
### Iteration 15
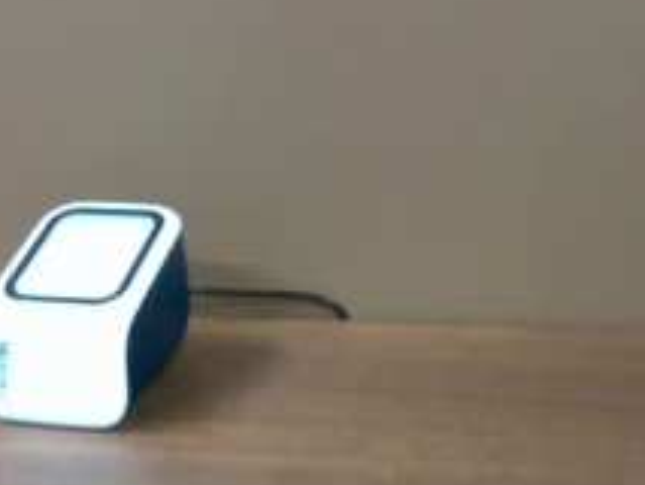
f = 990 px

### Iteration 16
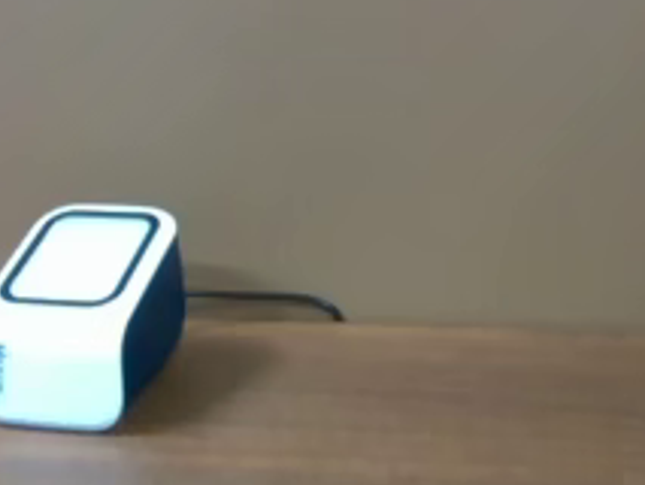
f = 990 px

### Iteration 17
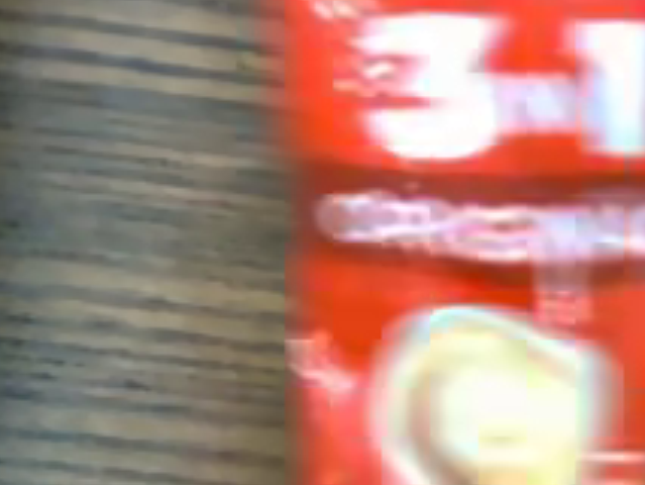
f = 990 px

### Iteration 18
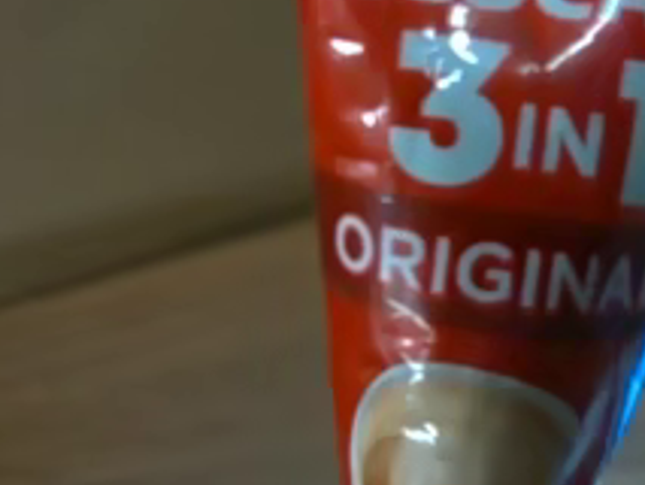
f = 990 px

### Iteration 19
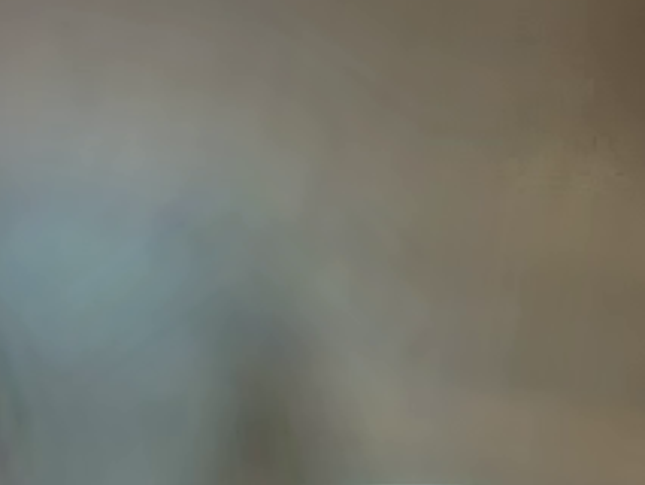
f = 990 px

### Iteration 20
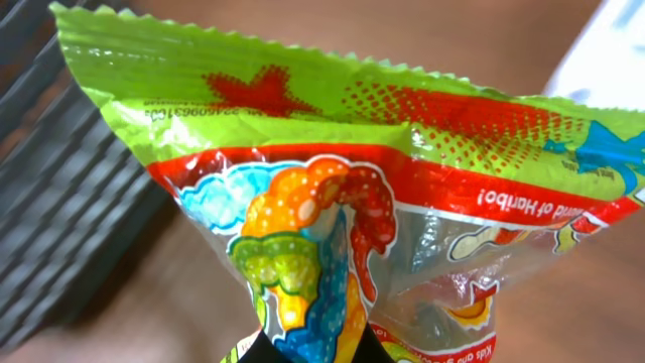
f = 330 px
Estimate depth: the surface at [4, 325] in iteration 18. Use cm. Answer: 50.7
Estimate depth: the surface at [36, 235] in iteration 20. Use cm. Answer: 28.0
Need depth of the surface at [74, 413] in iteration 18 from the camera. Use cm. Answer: 42.8
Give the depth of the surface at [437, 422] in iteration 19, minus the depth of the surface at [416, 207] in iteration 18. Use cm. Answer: 27.8
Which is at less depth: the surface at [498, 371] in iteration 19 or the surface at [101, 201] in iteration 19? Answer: surface at [498, 371] in iteration 19
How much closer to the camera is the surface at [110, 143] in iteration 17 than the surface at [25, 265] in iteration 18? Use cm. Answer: 38.4
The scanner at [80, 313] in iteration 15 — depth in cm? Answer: 51.9
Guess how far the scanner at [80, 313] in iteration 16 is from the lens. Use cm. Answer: 52.0
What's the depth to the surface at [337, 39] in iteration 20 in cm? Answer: 36.7
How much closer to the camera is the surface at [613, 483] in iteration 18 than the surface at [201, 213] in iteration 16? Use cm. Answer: 41.1
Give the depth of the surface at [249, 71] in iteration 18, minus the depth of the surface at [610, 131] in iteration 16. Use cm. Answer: -27.4
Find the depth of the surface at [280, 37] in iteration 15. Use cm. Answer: 59.3
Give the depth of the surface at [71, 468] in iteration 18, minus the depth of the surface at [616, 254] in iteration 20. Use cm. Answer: 18.7
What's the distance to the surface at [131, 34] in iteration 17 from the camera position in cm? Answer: 7.5
